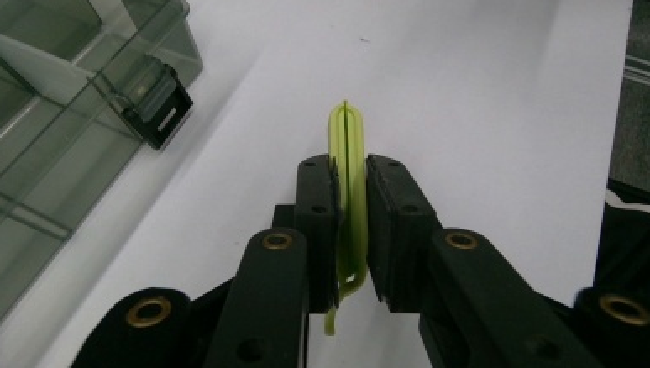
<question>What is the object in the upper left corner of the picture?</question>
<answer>A clear compartment box</answer>
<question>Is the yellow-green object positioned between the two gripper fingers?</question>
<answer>Yes, it is between the two black fingers.</answer>
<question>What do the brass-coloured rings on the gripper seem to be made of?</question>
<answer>Metal</answer>
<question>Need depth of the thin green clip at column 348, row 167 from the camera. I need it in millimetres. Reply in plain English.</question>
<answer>97 millimeters, roughly.</answer>
